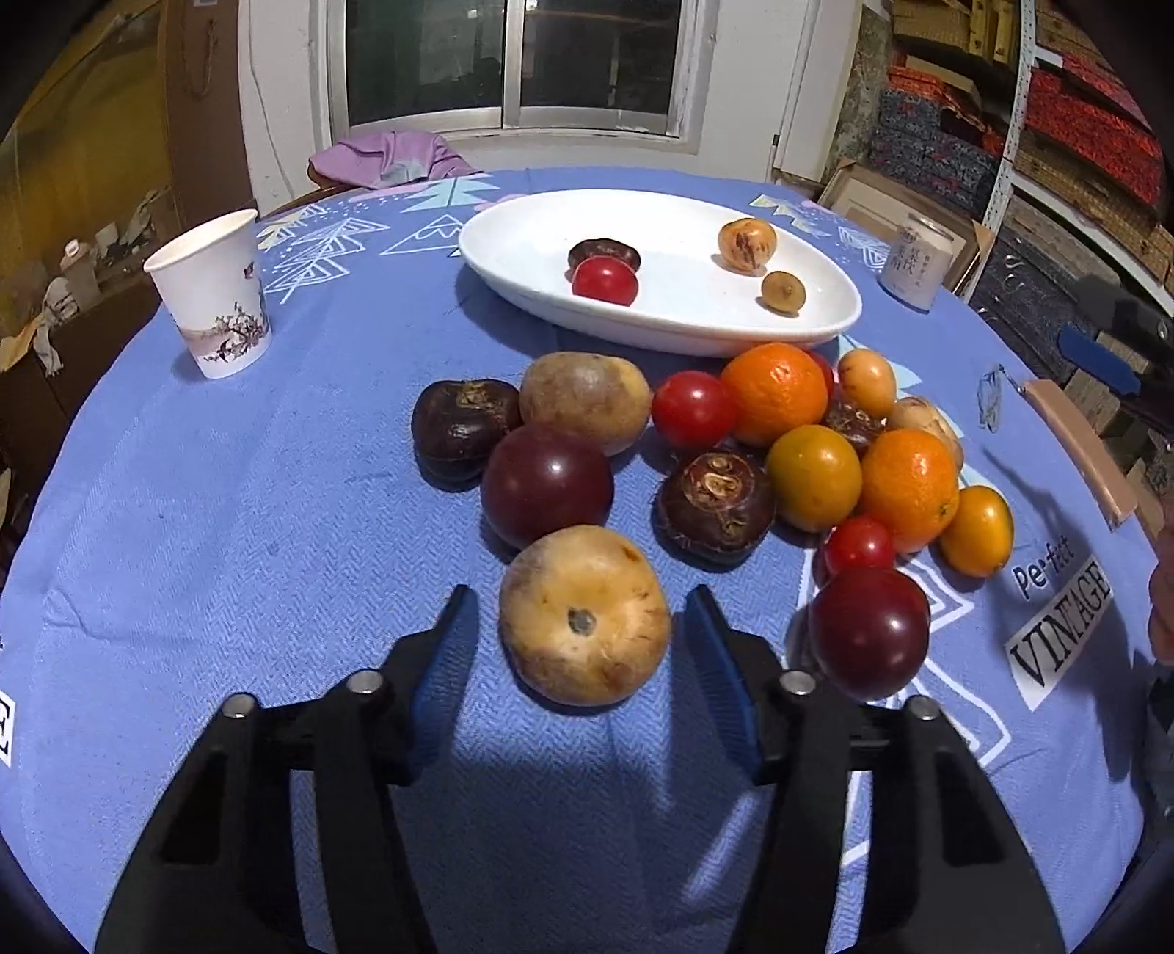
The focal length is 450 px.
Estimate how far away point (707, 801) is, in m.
0.094
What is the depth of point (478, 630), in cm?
12.0
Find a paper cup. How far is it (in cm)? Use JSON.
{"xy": [234, 323], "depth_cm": 18.2}
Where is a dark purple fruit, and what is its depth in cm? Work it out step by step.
Pixel: (715, 505)
Edge pixels: (672, 472), (761, 539)
Span in pixels = sqrt((761 - 672)^2 + (539 - 472)^2) = 111 px
Real span: about 3.6 cm
Distance = focal length * real span / span in pixels = 450 * 3.6 / 111 = 14.6 cm
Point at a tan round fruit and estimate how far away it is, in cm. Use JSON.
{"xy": [585, 610], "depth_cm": 10.1}
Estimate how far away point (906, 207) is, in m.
0.898
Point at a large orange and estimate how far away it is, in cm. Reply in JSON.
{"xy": [910, 478], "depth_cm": 12.6}
